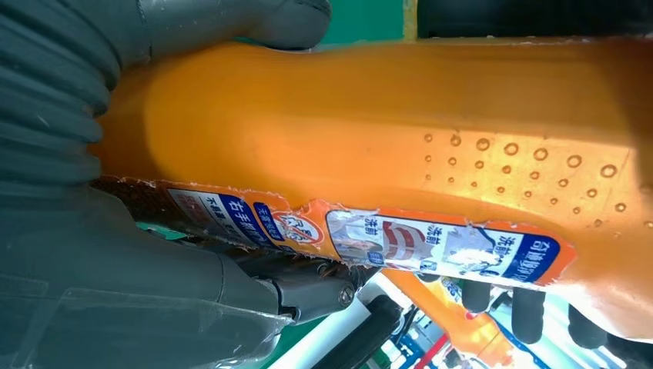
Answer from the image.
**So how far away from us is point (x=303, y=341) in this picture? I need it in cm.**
68.7 centimetres.

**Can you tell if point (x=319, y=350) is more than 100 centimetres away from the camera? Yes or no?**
No.

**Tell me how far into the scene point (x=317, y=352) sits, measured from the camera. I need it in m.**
0.700 metres.

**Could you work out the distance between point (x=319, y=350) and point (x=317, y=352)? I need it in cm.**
0.6 centimetres.

